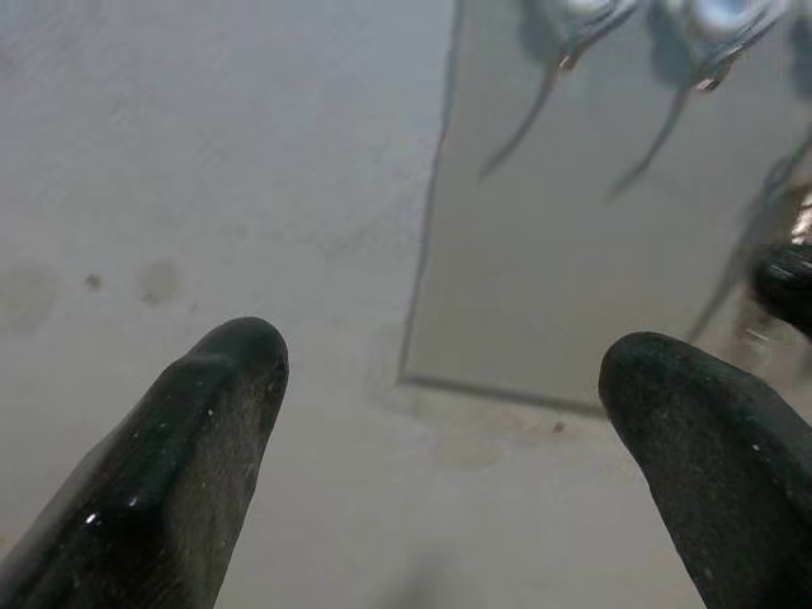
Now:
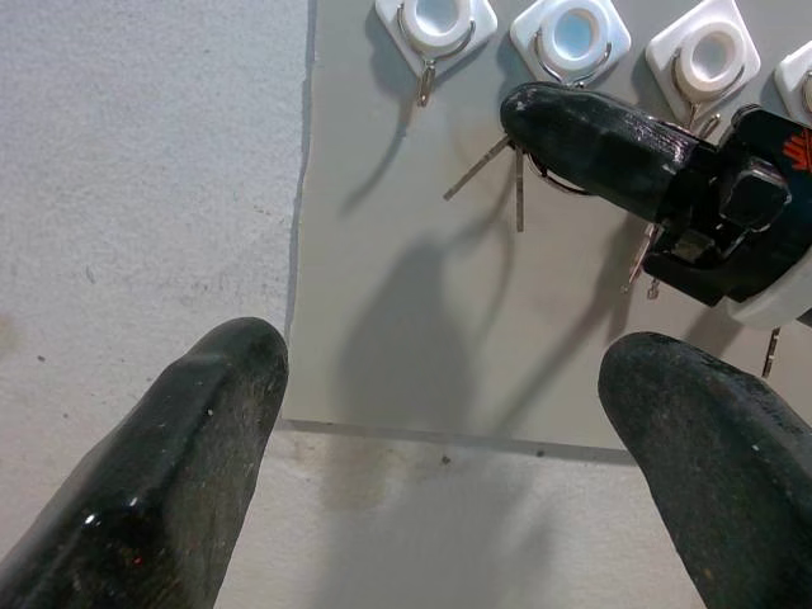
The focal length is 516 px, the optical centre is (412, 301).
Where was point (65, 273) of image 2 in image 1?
[220, 227]
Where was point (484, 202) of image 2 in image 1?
[620, 168]
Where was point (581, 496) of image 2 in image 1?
hidden
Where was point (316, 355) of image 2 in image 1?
[442, 315]
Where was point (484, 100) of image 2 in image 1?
[628, 65]
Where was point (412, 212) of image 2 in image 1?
[547, 177]
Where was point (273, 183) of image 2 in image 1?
[414, 146]
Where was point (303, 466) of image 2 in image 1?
[420, 422]
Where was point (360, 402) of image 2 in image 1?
[481, 363]
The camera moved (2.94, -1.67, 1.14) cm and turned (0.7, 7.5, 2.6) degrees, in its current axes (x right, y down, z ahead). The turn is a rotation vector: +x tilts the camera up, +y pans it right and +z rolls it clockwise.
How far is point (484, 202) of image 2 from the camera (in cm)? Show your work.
Match in image 1: (620, 168)
Lens distortion: small
Without the rotation = (620, 168) rotated by (-0.7, -7.5, -2.6) degrees = (539, 173)
Parallax in x = 539 - 484 = 55 px
Pixels from centre = 539 - 412 = 127 px
Depth = (focal length * move right - pixels from centre * move ahead) / parallax = (516 * 2.94 - 127 * 1.14) / 55 = (1517.04 - 144.78) / 55 = 1372.26 / 55 = 25.0 cm
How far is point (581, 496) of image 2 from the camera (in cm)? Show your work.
Match in image 1: hidden, so can't triangulate
Depth by eye ≈ 29.5 cm
